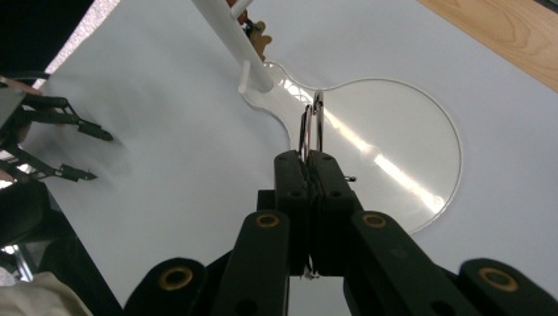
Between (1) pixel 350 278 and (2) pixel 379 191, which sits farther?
(2) pixel 379 191

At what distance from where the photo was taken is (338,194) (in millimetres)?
82

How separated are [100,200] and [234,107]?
221 millimetres

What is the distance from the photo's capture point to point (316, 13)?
1.140ft

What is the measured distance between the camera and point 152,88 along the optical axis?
0.39 meters

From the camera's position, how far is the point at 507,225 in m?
0.27

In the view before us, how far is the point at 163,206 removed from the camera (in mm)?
357

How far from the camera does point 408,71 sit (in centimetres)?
31.0

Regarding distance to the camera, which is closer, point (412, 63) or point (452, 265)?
point (452, 265)

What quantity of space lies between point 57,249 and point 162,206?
31.6 centimetres

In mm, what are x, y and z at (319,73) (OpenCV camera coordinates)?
(48, -99, 335)

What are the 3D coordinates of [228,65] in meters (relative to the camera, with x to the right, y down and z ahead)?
(-0.064, -0.118, 0.366)

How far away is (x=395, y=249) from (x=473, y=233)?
27.1 cm

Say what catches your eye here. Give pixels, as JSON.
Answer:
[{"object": "ring", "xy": [319, 102]}]

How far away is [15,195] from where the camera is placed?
1.549ft

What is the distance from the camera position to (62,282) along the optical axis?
47.1 cm

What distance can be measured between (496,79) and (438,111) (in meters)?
0.07

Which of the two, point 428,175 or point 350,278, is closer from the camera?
point 350,278
